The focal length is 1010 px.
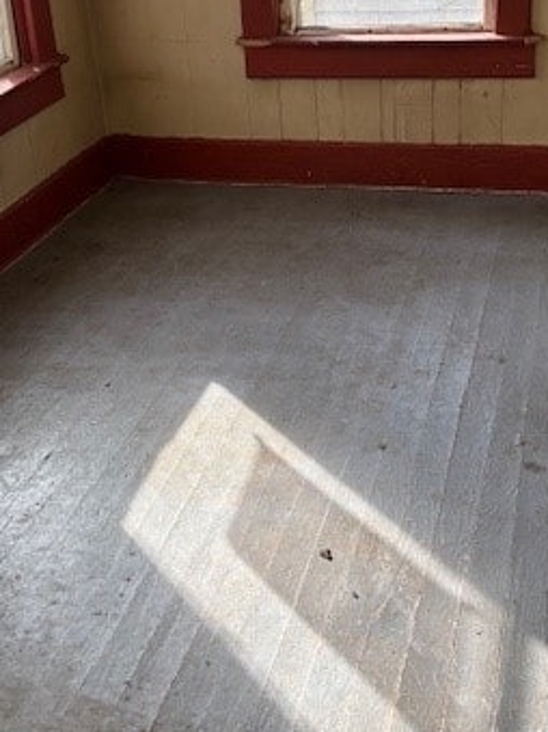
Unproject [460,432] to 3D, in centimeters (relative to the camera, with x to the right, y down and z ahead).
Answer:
(49, 17, 267)

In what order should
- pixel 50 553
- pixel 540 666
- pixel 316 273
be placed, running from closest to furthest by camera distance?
pixel 540 666, pixel 50 553, pixel 316 273

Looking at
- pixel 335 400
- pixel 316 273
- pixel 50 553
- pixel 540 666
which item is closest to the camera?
pixel 540 666

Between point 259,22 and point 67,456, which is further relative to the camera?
point 259,22

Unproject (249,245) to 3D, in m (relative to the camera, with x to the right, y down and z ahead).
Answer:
(-0.09, -0.45, 3.76)

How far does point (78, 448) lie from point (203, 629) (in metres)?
0.75

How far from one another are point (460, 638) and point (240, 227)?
2.17 m

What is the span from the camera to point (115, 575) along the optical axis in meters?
2.31

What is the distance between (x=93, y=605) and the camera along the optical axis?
87.9 inches

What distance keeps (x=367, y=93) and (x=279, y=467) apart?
1.95 m

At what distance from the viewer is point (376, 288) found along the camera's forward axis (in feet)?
11.1

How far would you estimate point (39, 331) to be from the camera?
130 inches

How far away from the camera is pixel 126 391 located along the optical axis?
116 inches

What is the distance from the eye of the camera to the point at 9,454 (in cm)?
273

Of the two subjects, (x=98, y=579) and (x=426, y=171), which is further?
(x=426, y=171)

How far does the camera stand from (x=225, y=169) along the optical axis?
4.29 meters

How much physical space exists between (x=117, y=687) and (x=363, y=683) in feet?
1.55

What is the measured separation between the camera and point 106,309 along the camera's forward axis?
3397 millimetres

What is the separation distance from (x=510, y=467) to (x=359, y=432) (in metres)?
0.40

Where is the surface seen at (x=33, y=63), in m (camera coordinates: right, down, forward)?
(-0.92, -1.15, 3.78)

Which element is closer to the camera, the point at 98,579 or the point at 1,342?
the point at 98,579

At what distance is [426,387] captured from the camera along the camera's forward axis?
2.87 m

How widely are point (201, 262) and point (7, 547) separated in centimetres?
152
